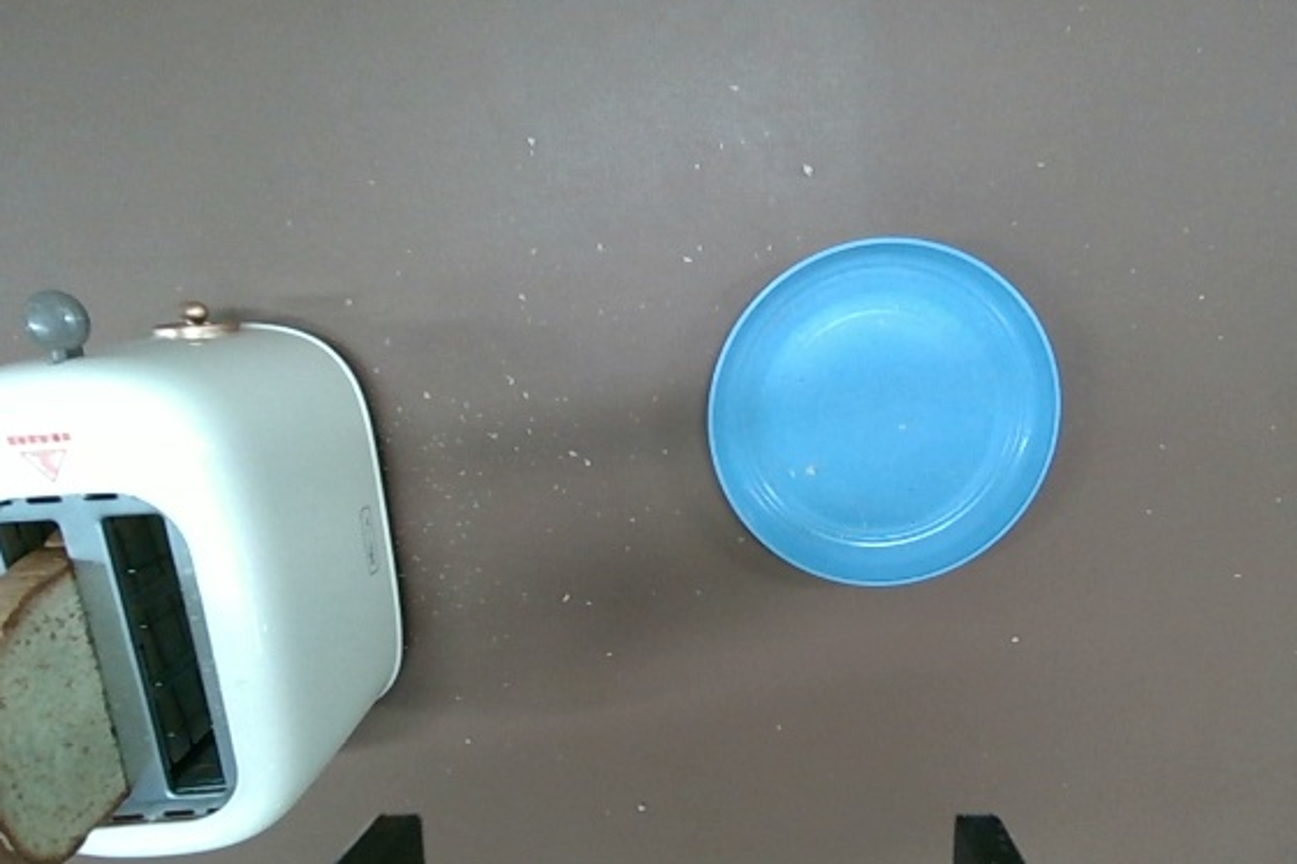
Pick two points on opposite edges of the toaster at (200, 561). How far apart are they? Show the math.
Real span: about 15.7 cm
Endpoints: (77, 578), (389, 536)
Span in pixels = sqrt((389 - 77)^2 + (578 - 536)^2) = 315 px
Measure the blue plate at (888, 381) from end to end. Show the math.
Real span: about 19.8 cm
Endpoints: (709, 412), (1059, 412)
Span in pixels = 1059 - 709 = 350 px
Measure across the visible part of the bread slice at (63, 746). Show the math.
Real span: about 12.1 cm
Endpoints: (63, 550), (63, 860)
Span in pixels = 860 - 550 = 310 px
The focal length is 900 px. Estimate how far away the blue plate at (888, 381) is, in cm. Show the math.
Distance from the camera = focal length * real span / span in pixels = 900 * 19.8 / 350 = 50.9 cm
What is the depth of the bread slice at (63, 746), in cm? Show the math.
Distance from the camera = focal length * real span / span in pixels = 900 * 12.1 / 310 = 35.1 cm
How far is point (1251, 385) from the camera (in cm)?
53.6
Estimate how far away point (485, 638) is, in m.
0.552
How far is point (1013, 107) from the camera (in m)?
0.487
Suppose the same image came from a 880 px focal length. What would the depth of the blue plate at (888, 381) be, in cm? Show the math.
Distance from the camera = focal length * real span / span in pixels = 880 * 19.8 / 350 = 49.8 cm
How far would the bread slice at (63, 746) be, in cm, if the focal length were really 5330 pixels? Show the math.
Distance from the camera = focal length * real span / span in pixels = 5330 * 12.1 / 310 = 208.0 cm
